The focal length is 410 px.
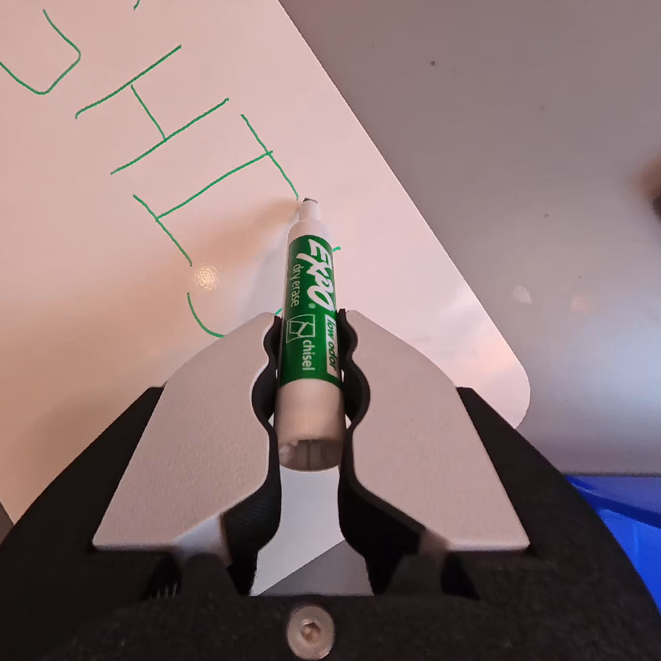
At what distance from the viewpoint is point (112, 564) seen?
0.189ft

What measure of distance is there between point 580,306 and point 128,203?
0.682 ft

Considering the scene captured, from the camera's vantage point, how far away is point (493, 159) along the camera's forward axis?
0.623ft

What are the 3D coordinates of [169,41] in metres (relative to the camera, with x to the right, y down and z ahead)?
(-0.074, -0.131, 0.190)

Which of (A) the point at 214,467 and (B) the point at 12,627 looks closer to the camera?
(B) the point at 12,627

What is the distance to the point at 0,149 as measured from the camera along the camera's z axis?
18.6 cm

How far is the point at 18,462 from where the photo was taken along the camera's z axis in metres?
0.179

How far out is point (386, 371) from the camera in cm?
10.0

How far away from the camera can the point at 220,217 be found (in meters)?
0.186

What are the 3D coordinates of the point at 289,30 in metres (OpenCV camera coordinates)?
(-0.019, -0.135, 0.191)

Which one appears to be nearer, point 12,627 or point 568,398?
point 12,627

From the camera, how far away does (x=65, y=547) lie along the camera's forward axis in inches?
2.33

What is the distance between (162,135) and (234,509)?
0.180m

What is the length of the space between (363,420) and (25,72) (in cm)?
22.7

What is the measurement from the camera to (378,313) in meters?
0.185

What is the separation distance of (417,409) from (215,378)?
0.153 ft

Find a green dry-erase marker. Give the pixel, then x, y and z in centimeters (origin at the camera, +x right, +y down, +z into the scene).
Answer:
[309, 315], at (-0.6, -0.4, 11.7)

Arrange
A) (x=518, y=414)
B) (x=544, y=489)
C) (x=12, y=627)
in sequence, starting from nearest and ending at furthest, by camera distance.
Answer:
(x=12, y=627) → (x=544, y=489) → (x=518, y=414)
